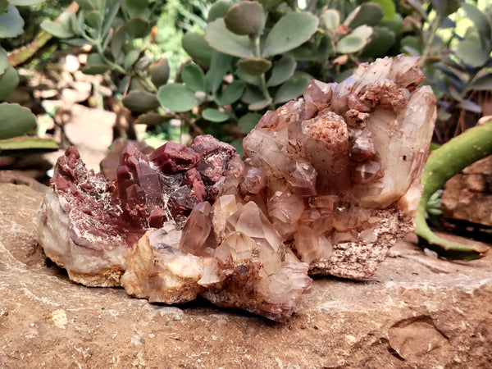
Distance, the thick fleshy leaf located at (289, 33) to the orange-brown mineral crust located at (255, 203) in mm?
=> Close to 158 mm.
So how far away from us is the orange-brown mineral crust in this picture in mm?
=> About 342 mm from the camera.
quick q: point (146, 274) farther from cam than the thick fleshy leaf located at (289, 33)?
=> No
Tell me how far it is between point (138, 315) and point (83, 202). (Unit: mm)
=> ~71 mm
Tell me the distance from the camera to point (138, 315). (Unit: mm)
=> Around 324 mm.
Give the depth of point (83, 202) relative to the camera. (Unit: mm)
=> Point (83, 202) sits about 360 mm away.
